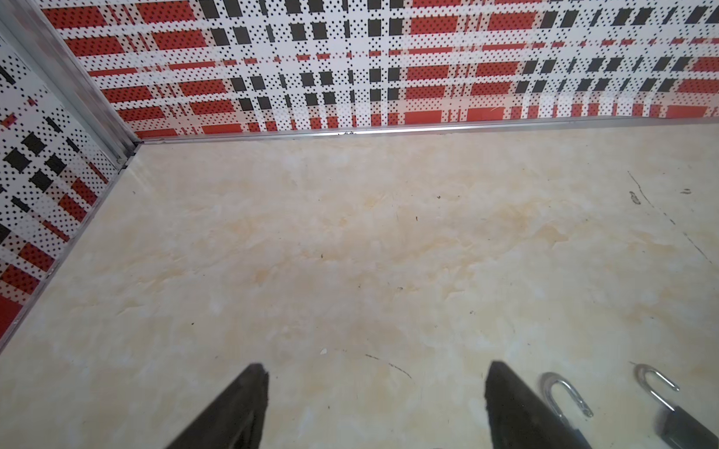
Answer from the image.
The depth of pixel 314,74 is 46.8 centimeters.
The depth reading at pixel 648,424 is 24.3 centimeters.
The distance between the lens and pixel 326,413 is 26.7 centimeters.
